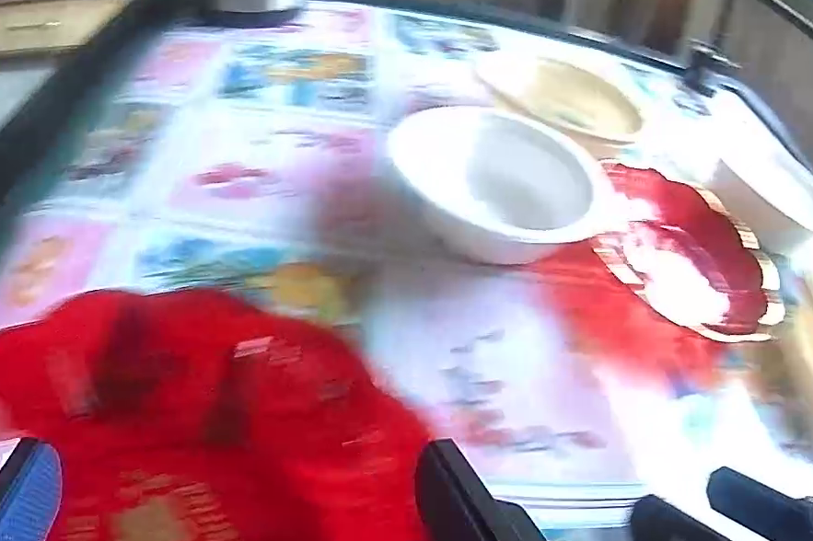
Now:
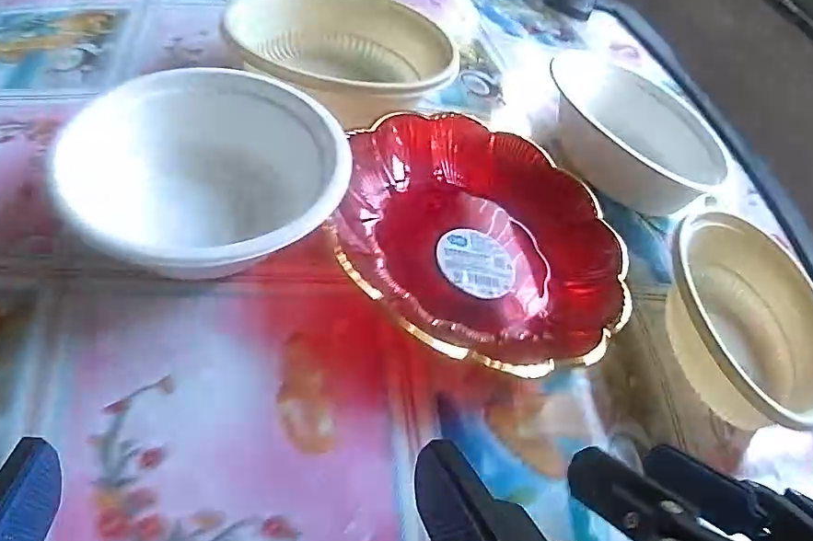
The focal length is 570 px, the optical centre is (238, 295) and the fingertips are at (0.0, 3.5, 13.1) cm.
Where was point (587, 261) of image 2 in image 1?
[749, 278]
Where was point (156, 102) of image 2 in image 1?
[464, 127]
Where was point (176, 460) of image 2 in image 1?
[510, 389]
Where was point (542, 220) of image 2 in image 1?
[717, 247]
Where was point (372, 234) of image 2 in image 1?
[617, 241]
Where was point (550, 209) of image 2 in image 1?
[722, 239]
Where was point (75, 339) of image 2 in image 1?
[416, 299]
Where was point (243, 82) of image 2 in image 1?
[516, 123]
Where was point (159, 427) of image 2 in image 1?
[491, 366]
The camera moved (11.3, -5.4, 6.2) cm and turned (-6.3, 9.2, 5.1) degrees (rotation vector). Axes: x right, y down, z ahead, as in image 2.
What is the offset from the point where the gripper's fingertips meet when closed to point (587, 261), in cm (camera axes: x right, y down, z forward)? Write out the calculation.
In image 1: (749, 278)
Lens distortion: too large to triangulate
Depth ≈ 24.8 cm
Right of the camera ≈ 17.6 cm
Down from the camera ≈ -1.7 cm
Offset = (right, down, depth) - fingertips = (17.6, -1.7, 24.8) - (0.0, 3.5, 13.1) = (17.6, -5.2, 11.7) cm
If I closed now, would that point be between the fingertips? no
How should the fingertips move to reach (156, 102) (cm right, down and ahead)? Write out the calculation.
In image 1: (464, 127)
Lens distortion: too large to triangulate
Depth ≈ 27.2 cm
Right of the camera ≈ -4.1 cm
Down from the camera ≈ -9.7 cm
Offset = (right, down, depth) - fingertips = (-4.1, -9.7, 27.2) - (0.0, 3.5, 13.1) = (-4.1, -13.2, 14.1) cm
If I closed now, would that point be between the fingertips? no
